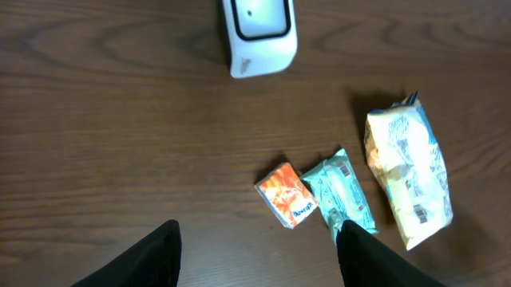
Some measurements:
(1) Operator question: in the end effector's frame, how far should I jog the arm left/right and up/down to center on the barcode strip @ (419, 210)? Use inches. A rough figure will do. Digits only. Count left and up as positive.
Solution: (-9, -7)
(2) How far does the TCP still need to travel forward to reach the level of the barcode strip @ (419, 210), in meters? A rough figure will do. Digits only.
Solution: 0.21
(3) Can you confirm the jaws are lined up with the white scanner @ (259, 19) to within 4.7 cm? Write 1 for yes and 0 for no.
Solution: 0
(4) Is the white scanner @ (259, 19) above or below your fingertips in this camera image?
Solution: above
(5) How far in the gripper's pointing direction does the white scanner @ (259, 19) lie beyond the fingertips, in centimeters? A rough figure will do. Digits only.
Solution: 28
